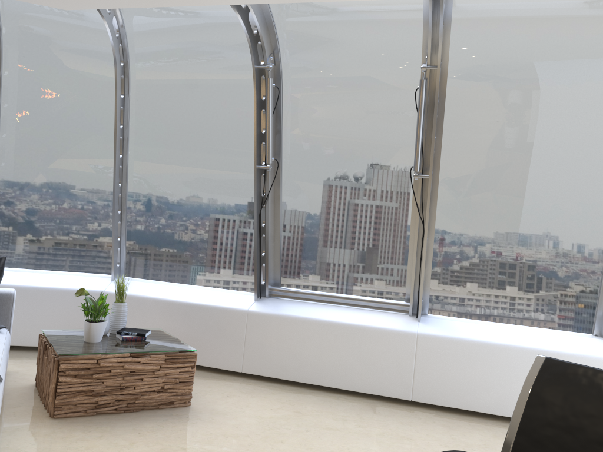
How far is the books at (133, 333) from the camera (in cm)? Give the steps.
Edges: (116, 332), (149, 335)
Physical span ≈ 25.4 cm
Span in the image = √((149 - 116)² + (335 - 332)²) = 33 px
Focal length ≈ 520 px
Depth = focal length · physical span / span in the image = 520 · 25.4 / 33 = 400.2 cm
